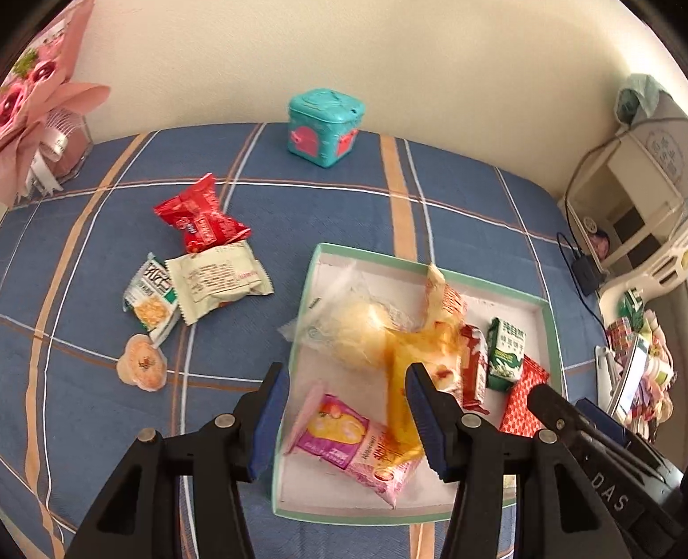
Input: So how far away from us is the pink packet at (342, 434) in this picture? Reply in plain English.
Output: 16.6cm from the camera.
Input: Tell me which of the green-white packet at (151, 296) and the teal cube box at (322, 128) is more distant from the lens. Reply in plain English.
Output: It would be the teal cube box.
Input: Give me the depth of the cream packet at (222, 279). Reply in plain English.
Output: Somewhere near 21.6cm.
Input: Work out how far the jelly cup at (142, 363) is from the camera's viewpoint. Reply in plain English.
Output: Roughly 16.8cm.
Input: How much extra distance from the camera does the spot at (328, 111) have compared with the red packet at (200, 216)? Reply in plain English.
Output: Roughly 5.9cm.
